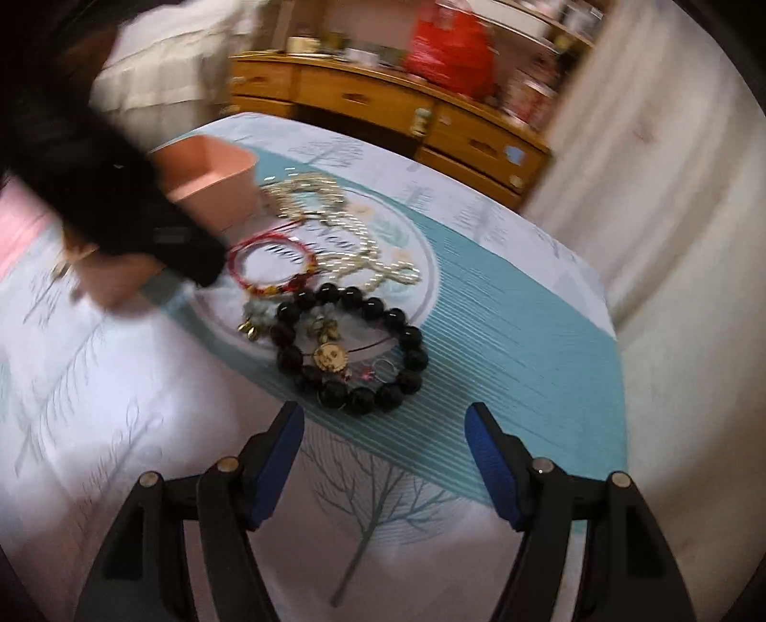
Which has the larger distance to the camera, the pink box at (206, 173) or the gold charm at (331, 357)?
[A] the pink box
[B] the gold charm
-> [A] the pink box
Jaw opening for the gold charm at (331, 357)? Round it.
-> 2 centimeters
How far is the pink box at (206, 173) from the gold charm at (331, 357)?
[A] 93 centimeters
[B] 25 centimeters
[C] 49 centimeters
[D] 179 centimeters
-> [B] 25 centimeters
